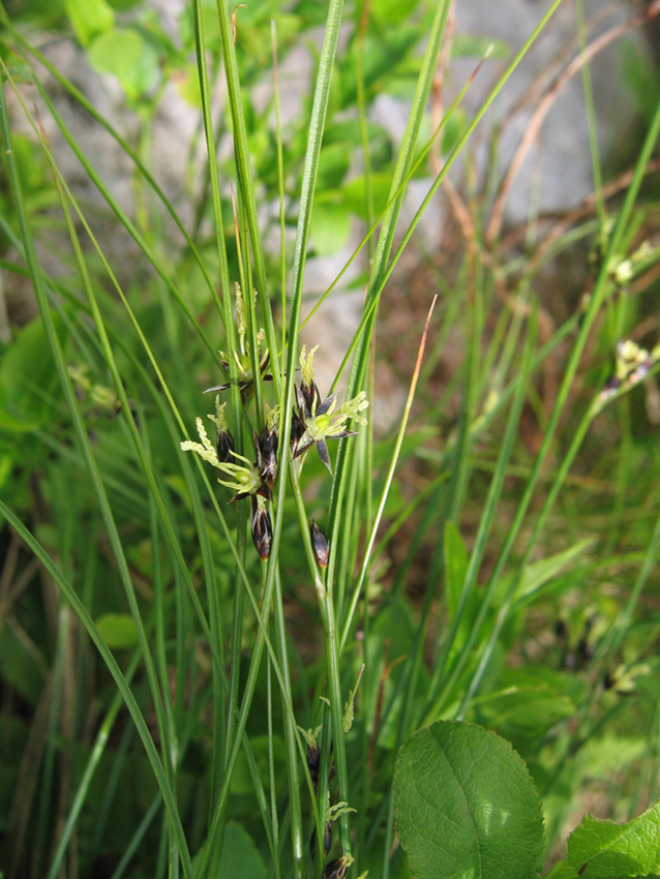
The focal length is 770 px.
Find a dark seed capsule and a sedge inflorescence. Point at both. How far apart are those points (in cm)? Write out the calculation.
Dark seed capsule: pixel (262, 529), depth ≈ 7.4 cm
Sedge inflorescence: pixel (268, 443), depth ≈ 7.3 cm
Gap across the image ≈ 0.8 cm
Depth gap = 7.4 - 7.3 = 0.1 cm
Distance = √(gap across the image² + depth gap²) = √(0.8² + 0.1²) = 0.8 cm
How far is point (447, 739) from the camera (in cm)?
8.1
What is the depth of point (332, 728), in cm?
8.2
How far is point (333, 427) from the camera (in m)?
0.074
